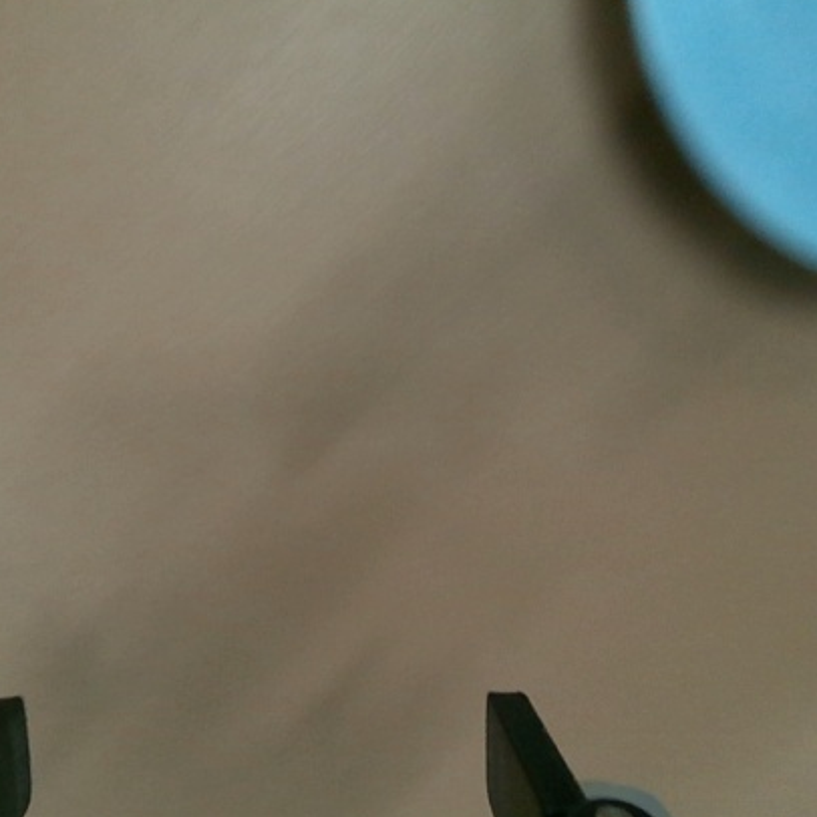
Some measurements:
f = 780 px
Teleop question: on the wrist feed, do I drive up or down to aim at the blue plate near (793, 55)?
up
What's the left-right separation from the fingertips to the blue plate?
14.8 cm right
Work out how far the blue plate is from the camera's viewpoint.
21.7 cm
